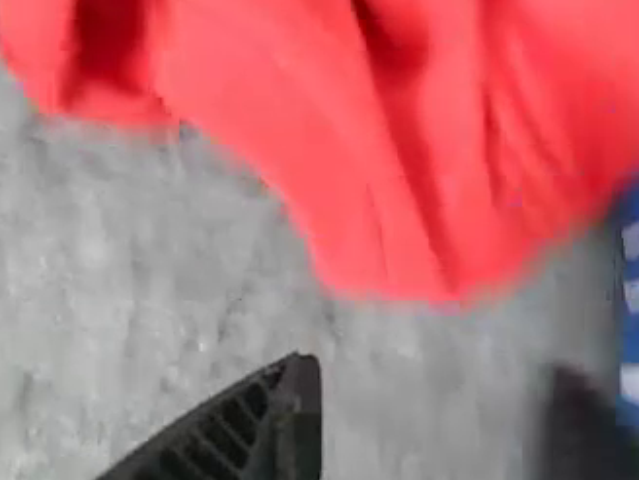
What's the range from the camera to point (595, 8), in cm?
That's 21.3 centimeters.
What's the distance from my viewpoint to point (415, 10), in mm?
It's 216 millimeters away.
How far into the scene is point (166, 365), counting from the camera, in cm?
It's 23.2 centimeters away.
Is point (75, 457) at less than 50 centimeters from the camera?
Yes.
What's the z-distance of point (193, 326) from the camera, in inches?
Depth: 9.1 inches.
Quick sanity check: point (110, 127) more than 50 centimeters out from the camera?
No.
